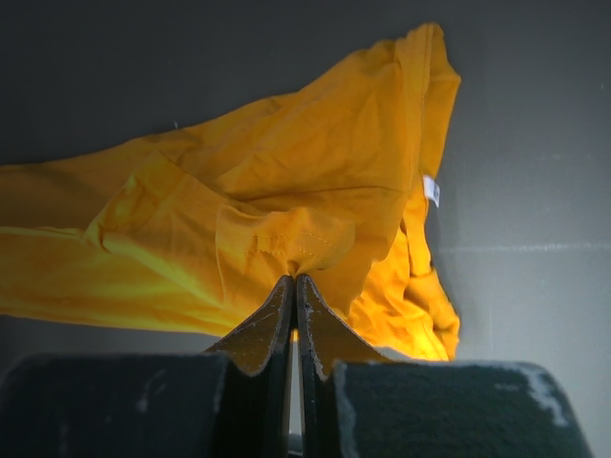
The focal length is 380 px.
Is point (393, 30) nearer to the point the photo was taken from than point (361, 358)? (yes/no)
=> No.
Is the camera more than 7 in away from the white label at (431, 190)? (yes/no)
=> Yes.
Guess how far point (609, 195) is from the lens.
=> 9.0 in.
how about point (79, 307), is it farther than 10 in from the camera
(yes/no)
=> Yes.
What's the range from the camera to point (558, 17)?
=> 8.6 in.
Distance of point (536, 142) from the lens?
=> 9.3 in.
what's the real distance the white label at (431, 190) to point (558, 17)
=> 4.8 in.
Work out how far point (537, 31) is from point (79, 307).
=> 18.7 in.
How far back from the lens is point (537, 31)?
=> 8.8 in.
